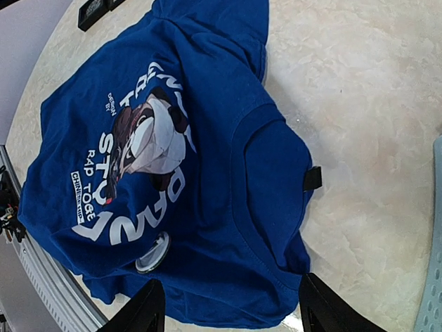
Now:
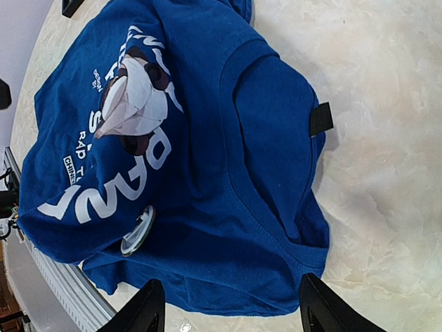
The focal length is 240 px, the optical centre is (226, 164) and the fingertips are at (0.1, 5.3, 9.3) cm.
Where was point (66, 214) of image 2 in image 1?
[100, 236]
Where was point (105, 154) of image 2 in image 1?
[138, 189]
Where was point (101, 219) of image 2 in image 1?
[128, 242]
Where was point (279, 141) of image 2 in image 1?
[277, 190]
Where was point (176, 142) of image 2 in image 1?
[189, 179]
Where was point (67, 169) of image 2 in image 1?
[73, 183]
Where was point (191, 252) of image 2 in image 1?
[194, 272]
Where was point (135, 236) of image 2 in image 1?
[150, 257]
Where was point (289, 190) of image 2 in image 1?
[282, 229]
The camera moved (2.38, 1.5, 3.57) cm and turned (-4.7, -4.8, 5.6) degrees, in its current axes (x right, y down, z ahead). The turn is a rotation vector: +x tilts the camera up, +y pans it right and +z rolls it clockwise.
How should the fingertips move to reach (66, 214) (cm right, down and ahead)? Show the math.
In image 1: (100, 236)
Lens distortion: too large to triangulate
Depth ~ 11.2 cm
Right of the camera ~ -9.0 cm
Down from the camera ~ 2.8 cm
Offset = (right, down, depth) - fingertips = (-9.0, 2.8, 11.2) - (0.1, 5.3, 9.3) = (-9.1, -2.5, 1.9) cm
Is that point where the fingertips would close? no
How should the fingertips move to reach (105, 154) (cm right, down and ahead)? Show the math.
In image 1: (138, 189)
Lens distortion: too large to triangulate
Depth ~ 12.8 cm
Right of the camera ~ -7.1 cm
Down from the camera ~ -0.6 cm
Offset = (right, down, depth) - fingertips = (-7.1, -0.6, 12.8) - (0.1, 5.3, 9.3) = (-7.2, -5.9, 3.5) cm
Is that point where the fingertips would close? no
